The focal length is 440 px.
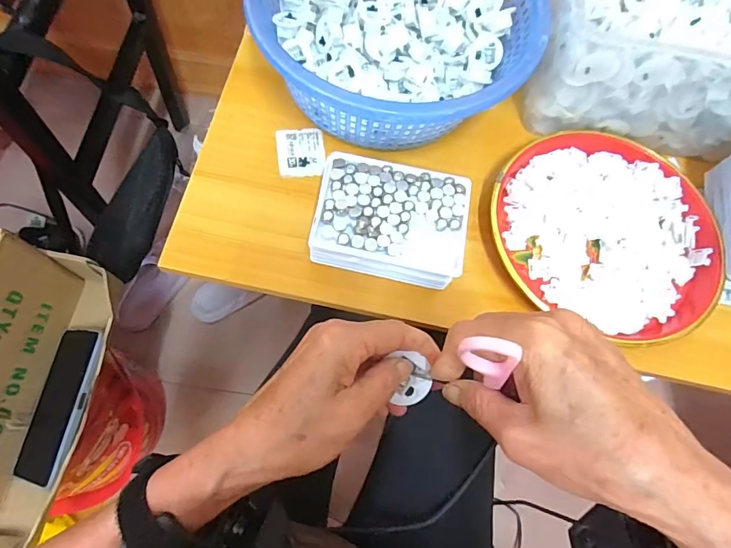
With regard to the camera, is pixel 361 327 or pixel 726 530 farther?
pixel 361 327

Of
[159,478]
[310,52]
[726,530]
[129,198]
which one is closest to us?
[726,530]

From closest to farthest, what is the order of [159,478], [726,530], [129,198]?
[726,530] → [159,478] → [129,198]

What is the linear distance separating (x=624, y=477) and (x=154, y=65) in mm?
1002

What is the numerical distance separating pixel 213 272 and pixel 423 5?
0.343m

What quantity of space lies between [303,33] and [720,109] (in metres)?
0.408

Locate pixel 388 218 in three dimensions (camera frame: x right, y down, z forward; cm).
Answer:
(1.9, -4.8, 38.6)

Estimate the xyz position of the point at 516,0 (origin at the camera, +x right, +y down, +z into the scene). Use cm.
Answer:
(14.8, -27.1, 45.2)

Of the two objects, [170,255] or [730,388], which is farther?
[730,388]

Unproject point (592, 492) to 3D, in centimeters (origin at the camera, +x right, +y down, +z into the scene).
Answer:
(8.9, 8.6, 18.3)

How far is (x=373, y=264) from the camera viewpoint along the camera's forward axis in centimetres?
38.6

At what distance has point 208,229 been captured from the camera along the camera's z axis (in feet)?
1.367

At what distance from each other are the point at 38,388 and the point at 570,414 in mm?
530

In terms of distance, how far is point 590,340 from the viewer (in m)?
0.207

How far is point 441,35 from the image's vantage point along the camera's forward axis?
1.537 feet

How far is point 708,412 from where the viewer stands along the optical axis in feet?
3.070

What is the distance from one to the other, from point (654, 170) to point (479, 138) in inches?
6.94

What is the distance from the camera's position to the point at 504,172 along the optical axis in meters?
0.444

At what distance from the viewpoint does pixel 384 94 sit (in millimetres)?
464

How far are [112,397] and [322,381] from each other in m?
0.489

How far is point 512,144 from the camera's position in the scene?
49.0 centimetres

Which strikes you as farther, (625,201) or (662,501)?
(625,201)

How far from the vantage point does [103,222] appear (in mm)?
677
